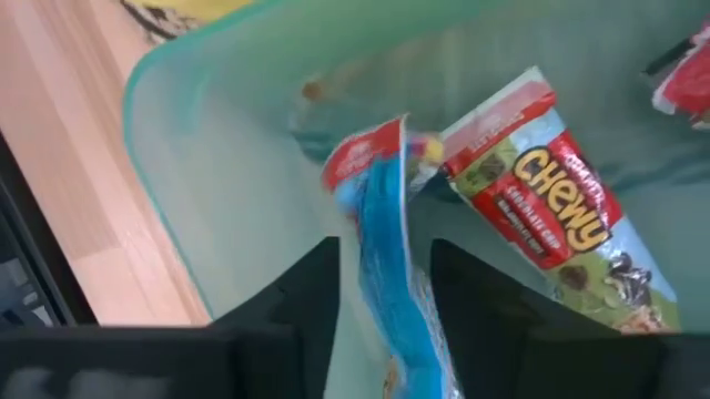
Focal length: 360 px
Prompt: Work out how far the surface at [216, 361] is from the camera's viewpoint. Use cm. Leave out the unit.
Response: 3.4

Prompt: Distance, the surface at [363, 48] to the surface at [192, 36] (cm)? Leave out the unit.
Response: 7.1

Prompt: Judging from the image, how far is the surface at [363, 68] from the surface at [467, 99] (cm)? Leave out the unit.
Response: 4.0

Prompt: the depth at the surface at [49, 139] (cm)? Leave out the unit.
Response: 19.4

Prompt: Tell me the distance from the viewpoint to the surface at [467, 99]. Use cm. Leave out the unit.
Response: 12.9

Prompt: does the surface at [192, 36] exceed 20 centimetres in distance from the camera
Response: no

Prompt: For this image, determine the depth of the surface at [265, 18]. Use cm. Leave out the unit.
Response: 13.4

